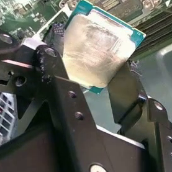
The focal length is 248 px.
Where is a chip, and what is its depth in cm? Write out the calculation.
Position in the image: (100, 44)
Endpoints: (64, 31), (121, 64)
Size in pixels = sqrt((121 - 64)^2 + (64 - 31)^2) = 66 px
Actual size: about 4.1 cm
Depth = focal length * actual size / size in pixels = 248 * 4.1 / 66 = 15.4 cm
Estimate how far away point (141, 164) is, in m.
0.083
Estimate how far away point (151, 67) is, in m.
0.308
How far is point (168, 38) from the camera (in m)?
0.307
